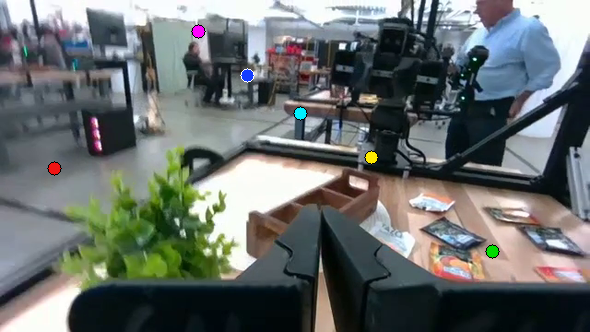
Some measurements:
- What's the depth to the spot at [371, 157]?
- 0.77 metres
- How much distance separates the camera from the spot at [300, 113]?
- 1.76 metres
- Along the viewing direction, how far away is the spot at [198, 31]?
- 4.54 metres
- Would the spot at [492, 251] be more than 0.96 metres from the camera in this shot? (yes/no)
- no
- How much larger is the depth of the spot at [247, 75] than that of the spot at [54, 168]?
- 1.67 metres
